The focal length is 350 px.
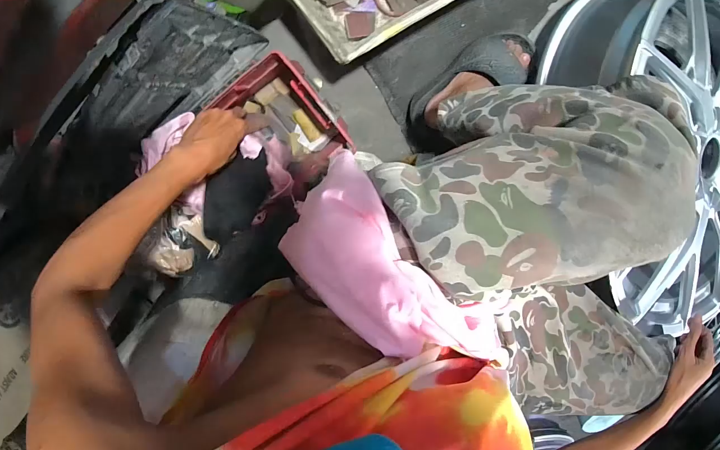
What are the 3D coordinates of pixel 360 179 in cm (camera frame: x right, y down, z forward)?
(0.0, -4.3, 32.8)

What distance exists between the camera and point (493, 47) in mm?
510

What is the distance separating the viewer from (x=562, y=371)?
0.373 meters

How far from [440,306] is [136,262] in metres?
0.484

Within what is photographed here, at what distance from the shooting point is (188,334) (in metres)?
0.391

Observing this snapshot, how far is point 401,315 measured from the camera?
261mm

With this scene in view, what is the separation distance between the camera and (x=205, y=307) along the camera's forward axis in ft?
1.443

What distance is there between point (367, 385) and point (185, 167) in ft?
1.033

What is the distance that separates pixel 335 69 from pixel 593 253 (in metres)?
0.539

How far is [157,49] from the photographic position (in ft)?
0.948

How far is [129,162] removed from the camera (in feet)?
1.563

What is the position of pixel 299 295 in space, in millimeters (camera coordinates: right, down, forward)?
(-65, 78, 369)

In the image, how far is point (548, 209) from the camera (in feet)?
0.716

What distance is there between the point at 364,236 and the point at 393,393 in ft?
0.417

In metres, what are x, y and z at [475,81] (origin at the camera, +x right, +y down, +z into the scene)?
(0.201, -0.238, 0.528)

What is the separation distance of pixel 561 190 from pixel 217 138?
390 millimetres

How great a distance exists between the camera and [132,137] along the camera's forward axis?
1.421ft
